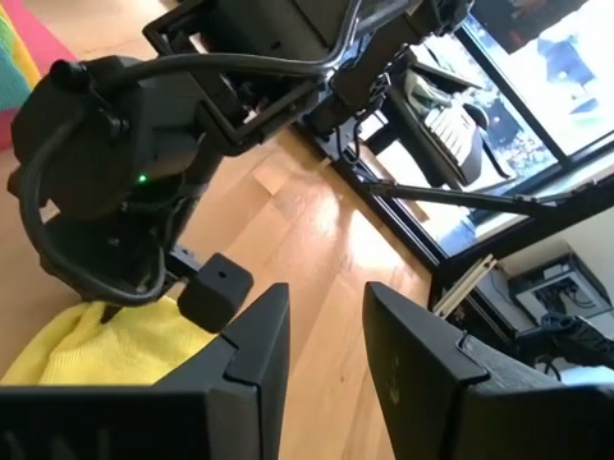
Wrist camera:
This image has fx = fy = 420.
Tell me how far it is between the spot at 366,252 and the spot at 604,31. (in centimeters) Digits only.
314.4
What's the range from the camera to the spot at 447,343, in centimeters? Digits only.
7.1
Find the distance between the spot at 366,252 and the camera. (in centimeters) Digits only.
68.6
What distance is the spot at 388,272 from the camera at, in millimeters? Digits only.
703
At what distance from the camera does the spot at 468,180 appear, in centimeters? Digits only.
99.1
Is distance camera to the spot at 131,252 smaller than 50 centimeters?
Yep.
